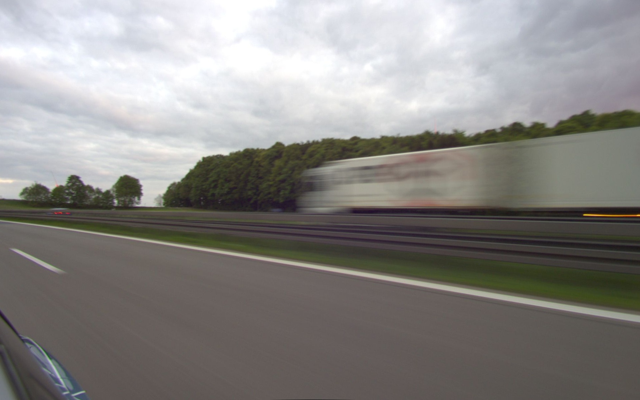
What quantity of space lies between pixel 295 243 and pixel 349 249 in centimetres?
173

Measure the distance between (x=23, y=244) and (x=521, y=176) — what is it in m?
20.0

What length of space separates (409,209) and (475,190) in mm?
3447

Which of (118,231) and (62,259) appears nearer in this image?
(62,259)

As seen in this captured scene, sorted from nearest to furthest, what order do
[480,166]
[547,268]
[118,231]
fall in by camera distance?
[547,268], [480,166], [118,231]

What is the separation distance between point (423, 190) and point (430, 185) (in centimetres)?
40

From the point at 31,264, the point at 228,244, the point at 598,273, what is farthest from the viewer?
the point at 228,244

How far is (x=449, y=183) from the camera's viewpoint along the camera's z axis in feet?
48.4

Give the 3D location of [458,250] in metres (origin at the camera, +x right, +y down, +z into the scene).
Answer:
(2.78, 0.96, 6.43)

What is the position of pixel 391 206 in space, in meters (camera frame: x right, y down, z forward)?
(3.81, 0.35, 16.58)

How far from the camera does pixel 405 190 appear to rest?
16.1 meters

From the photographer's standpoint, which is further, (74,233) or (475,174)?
(74,233)

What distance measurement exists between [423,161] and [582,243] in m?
9.24

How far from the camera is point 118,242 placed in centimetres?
1304

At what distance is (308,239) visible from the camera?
8933 mm

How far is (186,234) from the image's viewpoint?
14482 millimetres

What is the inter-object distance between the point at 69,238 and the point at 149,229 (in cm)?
344

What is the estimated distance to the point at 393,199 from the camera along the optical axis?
16525mm

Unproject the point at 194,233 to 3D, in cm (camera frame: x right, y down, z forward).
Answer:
(-527, 148, 1451)

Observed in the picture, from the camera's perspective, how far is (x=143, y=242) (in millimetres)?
13193

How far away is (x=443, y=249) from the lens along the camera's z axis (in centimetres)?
656

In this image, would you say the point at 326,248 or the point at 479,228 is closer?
the point at 479,228

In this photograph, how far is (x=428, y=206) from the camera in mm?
15402
